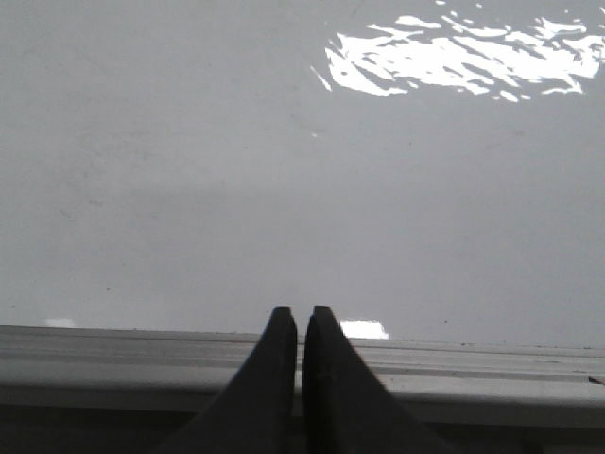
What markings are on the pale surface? small faint specks
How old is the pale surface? I can't tell its age from a photo.
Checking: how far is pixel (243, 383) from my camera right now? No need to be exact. 78 mm.
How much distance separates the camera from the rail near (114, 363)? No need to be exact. 162 mm.
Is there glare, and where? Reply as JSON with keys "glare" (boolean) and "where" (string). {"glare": true, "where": "mainly upper right"}
